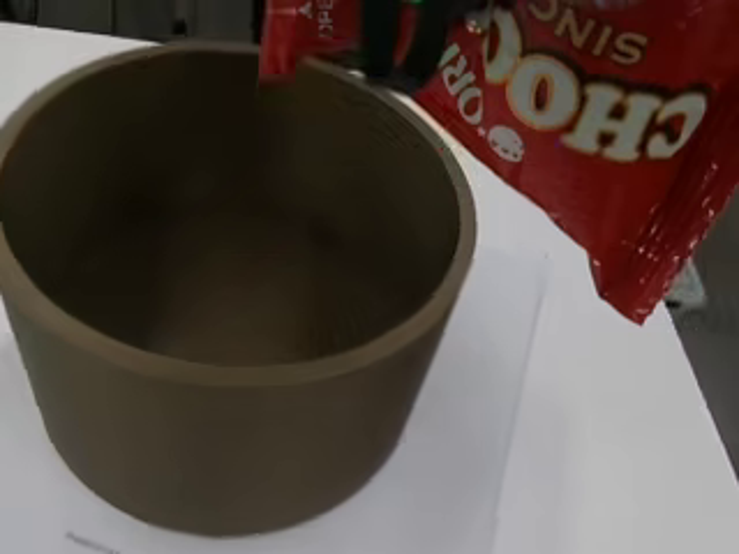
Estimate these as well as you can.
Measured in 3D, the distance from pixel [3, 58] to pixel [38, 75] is 3.5 cm.
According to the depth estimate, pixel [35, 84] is 56.6 cm from the camera.
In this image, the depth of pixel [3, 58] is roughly 57.8 cm.
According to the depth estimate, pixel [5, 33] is 60.0 cm from the camera.
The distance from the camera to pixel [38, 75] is 57.3 cm.
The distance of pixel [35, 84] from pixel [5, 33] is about 7.6 cm.
